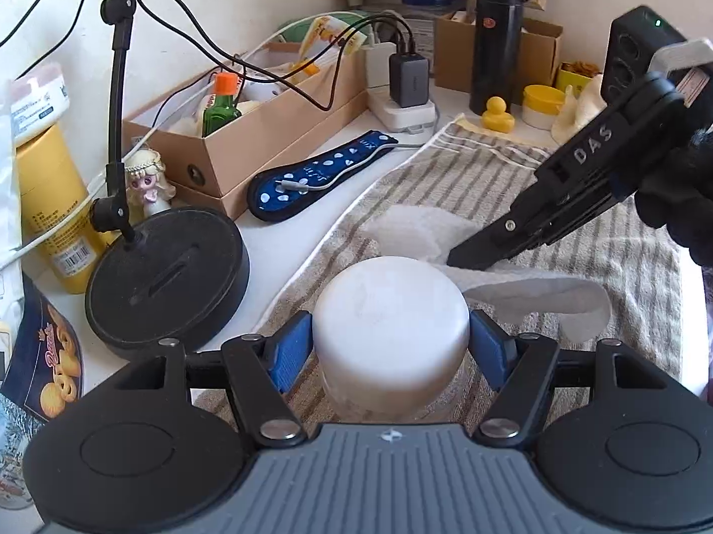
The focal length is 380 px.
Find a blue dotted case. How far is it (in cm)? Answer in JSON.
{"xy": [314, 175], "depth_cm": 38.7}
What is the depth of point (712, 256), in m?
0.148
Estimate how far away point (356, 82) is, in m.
0.478
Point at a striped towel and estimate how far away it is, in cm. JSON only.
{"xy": [619, 255], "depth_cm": 29.6}
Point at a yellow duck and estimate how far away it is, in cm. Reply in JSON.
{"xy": [497, 115], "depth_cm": 46.7}
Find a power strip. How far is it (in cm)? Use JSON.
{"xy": [405, 114], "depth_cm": 45.8}
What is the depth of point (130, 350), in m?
0.213
